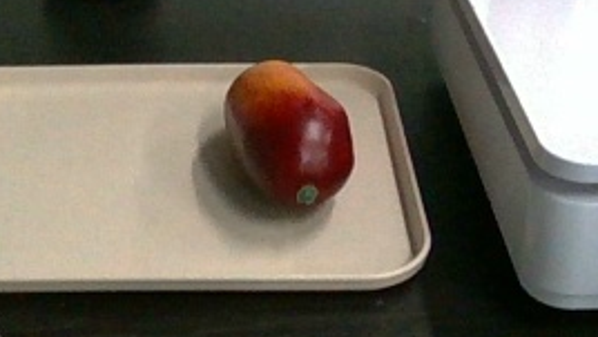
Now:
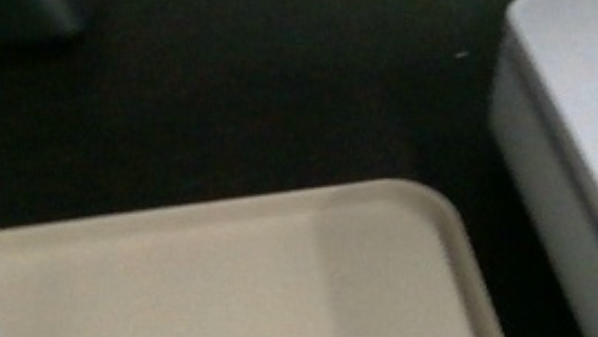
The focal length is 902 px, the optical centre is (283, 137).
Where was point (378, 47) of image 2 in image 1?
[360, 12]
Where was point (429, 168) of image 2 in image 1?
[380, 70]
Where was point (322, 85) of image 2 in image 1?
[312, 27]
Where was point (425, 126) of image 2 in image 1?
[383, 50]
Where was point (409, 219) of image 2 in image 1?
[356, 90]
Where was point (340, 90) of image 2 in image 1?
[325, 29]
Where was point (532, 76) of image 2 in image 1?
out of view
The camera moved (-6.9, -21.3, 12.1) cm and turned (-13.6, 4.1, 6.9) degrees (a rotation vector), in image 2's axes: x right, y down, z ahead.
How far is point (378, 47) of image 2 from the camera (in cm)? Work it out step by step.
Match in image 1: (360, 12)
Lens distortion: small
Corrected for the turn = (360, 12) rotated by (13.6, -4.1, -6.9) degrees = (268, -222)
Parallax in y = -222 − 47 = -269 px
Pixels from centre = -222 − 137 = -359 px
Depth = (focal length × move down − pixels from centre × move ahead) / parallax = (902 × (-21.3) − (-359) × 12.1) / (-269) = (-19212.6 − (-4343.9)) / (-269) = -14868.7 / (-269) = 55.3 cm
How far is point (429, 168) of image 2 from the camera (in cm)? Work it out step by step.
Match in image 1: (380, 70)
Lens distortion: small
Corrected for the turn = (380, 70) rotated by (13.6, -4.1, -6.9) degrees = (296, -160)
Parallax in y = -160 − 168 = -328 px
Pixels from centre = -160 − 137 = -297 px
Depth = (focal length × move down − pixels from centre × move ahead) / parallax = (902 × (-21.3) − (-297) × 12.1) / (-328) = (-19212.6 − (-3593.7)) / (-328) = -15618.9 / (-328) = 47.6 cm
